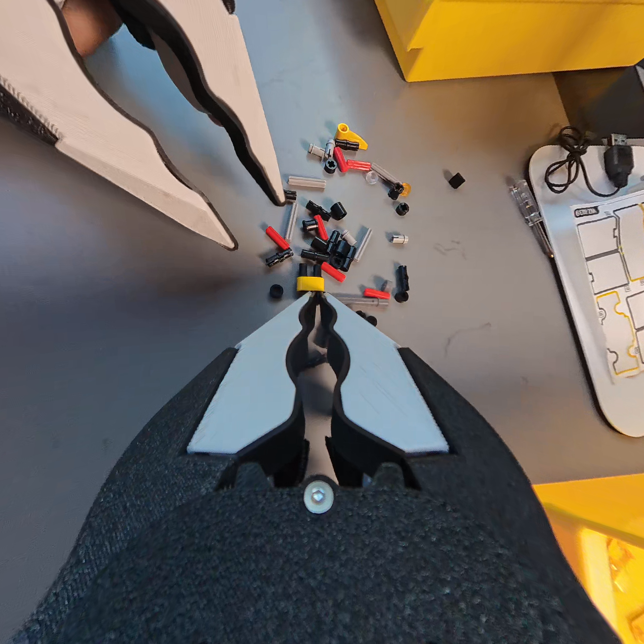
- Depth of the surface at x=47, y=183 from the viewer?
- Around 13.6 cm.
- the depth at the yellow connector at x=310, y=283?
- 15.0 cm from the camera.
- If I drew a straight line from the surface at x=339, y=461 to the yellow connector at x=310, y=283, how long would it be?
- About 9.8 cm, straight-line.
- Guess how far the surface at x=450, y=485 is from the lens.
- 5.7 cm, roughly.
